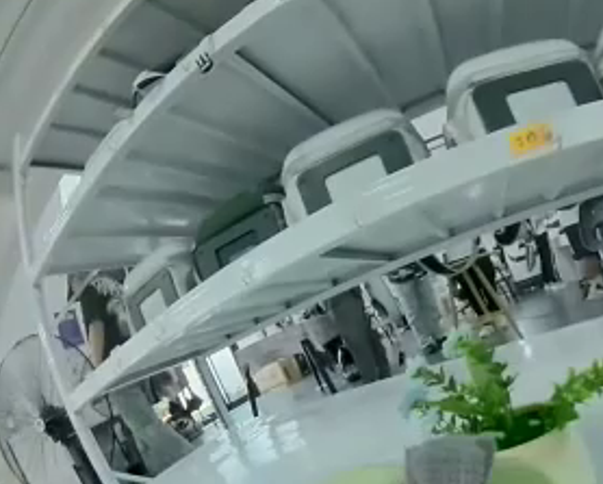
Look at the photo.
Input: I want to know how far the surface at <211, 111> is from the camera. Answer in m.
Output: Roughly 0.840 meters.
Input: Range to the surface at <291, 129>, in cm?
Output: Roughly 102.7 centimeters.
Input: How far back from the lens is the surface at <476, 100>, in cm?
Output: Roughly 54.9 centimeters.
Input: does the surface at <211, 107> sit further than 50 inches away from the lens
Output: No.
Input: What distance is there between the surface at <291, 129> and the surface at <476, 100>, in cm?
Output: Roughly 57.6 centimeters.
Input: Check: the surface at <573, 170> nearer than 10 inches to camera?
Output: No.
